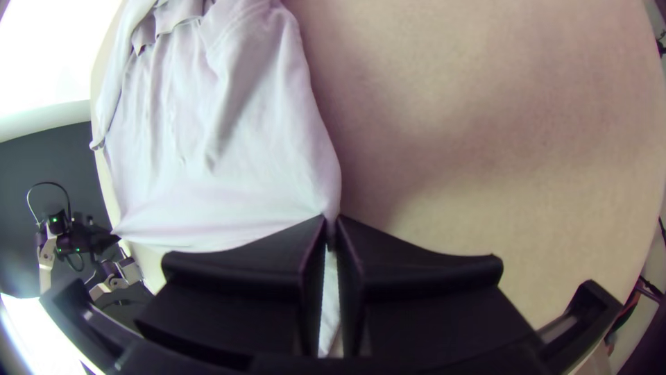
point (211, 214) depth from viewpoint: 6.8 in
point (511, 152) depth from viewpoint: 3.5 in
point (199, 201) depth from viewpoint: 7.0 in
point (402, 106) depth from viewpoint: 4.2 in
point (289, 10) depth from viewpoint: 4.7 in
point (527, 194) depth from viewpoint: 3.4 in
